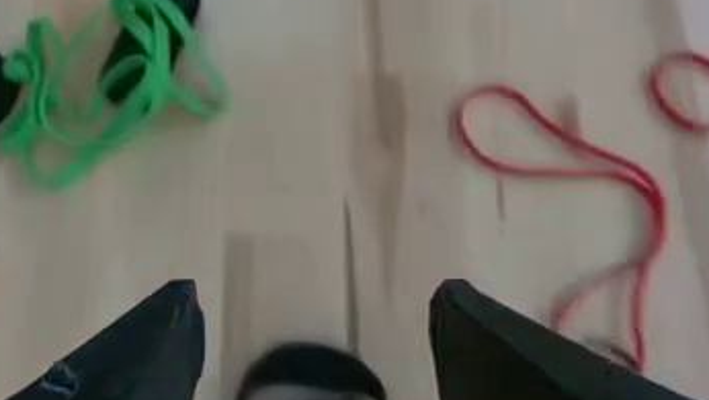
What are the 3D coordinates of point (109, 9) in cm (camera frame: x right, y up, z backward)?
(-10.2, 8.0, -26.7)

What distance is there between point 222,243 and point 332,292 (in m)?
0.044

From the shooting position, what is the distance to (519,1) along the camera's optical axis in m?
0.277

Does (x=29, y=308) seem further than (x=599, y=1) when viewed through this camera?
No

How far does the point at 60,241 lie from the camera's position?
0.775 ft

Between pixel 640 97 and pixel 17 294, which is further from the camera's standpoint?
pixel 640 97

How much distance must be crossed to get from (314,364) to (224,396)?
0.109 feet

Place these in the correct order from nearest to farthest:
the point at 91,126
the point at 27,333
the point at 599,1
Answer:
the point at 27,333
the point at 91,126
the point at 599,1

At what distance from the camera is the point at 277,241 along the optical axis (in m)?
0.240

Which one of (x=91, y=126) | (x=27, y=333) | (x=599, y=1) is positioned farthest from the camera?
(x=599, y=1)

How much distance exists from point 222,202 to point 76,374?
178 millimetres

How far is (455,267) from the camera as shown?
9.44 inches

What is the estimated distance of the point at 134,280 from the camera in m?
0.233

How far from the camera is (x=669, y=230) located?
248 millimetres

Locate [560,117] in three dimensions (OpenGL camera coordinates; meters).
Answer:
(0.075, 0.031, -0.261)

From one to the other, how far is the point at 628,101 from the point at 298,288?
5.58 inches

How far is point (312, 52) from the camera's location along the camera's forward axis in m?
0.266

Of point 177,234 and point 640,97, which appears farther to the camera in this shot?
point 640,97

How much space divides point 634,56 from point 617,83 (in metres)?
0.014

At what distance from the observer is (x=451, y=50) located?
0.880ft

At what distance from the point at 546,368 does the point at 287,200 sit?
17.4 cm

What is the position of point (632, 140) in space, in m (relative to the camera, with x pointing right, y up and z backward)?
(0.100, 0.022, -0.258)

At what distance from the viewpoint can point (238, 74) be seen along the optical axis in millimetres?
261
